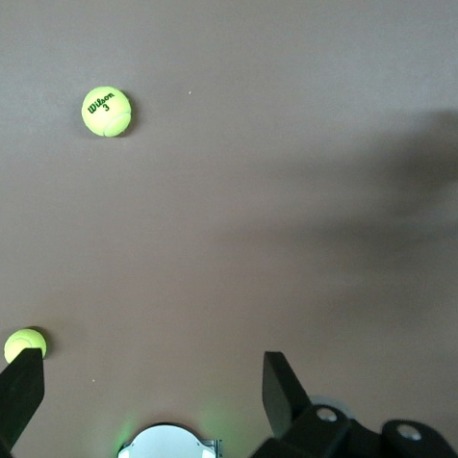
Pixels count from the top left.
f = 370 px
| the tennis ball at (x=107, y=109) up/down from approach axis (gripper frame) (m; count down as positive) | -0.196 |
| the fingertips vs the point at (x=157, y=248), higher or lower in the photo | lower |
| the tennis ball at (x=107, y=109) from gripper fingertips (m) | 0.416 |
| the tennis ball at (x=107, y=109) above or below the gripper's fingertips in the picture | above |
